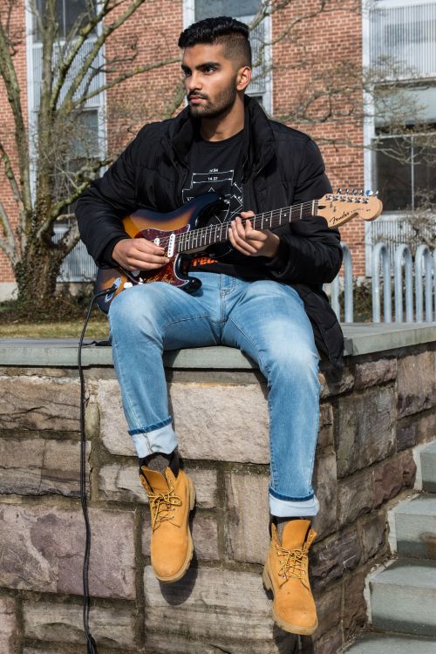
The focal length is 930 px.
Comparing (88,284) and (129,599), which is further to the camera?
(88,284)

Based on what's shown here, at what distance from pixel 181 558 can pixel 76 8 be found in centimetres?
1838

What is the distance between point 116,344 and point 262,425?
1.91 ft

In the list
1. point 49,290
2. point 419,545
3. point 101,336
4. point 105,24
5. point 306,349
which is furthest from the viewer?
point 105,24

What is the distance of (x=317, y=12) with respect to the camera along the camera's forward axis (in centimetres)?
1599

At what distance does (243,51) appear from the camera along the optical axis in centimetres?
372

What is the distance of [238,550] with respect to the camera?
3281 mm

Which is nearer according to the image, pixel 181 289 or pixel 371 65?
pixel 181 289

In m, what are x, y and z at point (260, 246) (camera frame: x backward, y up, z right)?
(-3.18, 0.28, 0.15)

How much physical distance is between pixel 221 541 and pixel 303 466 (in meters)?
0.48

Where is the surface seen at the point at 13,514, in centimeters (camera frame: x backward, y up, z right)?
(-374, -76, -83)

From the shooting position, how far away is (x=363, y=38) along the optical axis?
17641mm

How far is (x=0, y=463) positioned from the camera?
378 cm

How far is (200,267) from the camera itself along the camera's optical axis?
3.58 m

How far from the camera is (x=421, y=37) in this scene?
17.3 metres

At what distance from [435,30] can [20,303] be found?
9132 mm

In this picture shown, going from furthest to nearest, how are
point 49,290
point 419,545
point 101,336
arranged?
point 49,290 > point 101,336 > point 419,545

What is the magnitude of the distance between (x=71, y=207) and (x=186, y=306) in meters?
15.5

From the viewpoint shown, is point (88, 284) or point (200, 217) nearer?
point (200, 217)

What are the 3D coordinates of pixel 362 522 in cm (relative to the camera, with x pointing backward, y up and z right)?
(-388, -82, 60)

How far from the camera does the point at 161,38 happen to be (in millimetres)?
18766

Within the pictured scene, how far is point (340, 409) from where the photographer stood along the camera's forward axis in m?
3.62

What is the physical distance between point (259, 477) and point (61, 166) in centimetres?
1305
